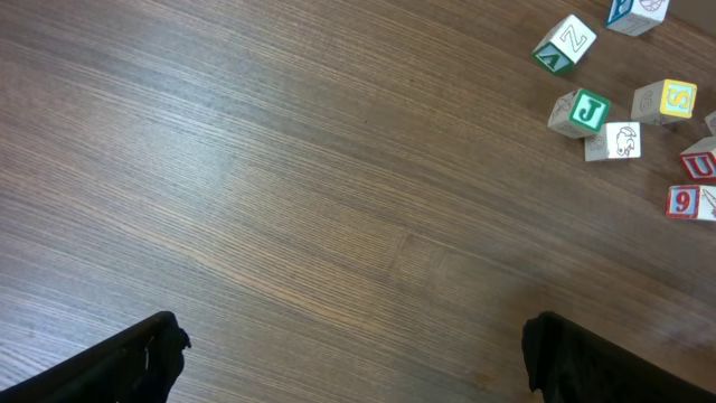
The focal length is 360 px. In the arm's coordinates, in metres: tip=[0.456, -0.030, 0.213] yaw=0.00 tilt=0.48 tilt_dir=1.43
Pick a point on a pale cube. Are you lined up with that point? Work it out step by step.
Pale cube: pixel (615, 144)
Where the gripper would land: (339, 244)
Offset right in the image ~ 0.235 m
Offset up in the image ~ 0.088 m
Image right, in the arm's axes = (cos(yaw), sin(yaw)) = (cos(0.00), sin(0.00)) = (1.000, 0.000)
Image up, in the arm's axes = (-sin(yaw), cos(yaw)) = (0.000, 1.000)
Move = offset right * image right + offset up * image up = 0.235 * (1.000, 0.000) + 0.088 * (0.000, 1.000) = (0.235, 0.088) m
New position = tip + move = (0.456, -0.030) + (0.235, 0.088) = (0.691, 0.058) m
Length of the move = sqrt(0.235**2 + 0.088**2) = 0.251 m
Lined up (within 0.02 m)? 0.251 >= 0.02, so no
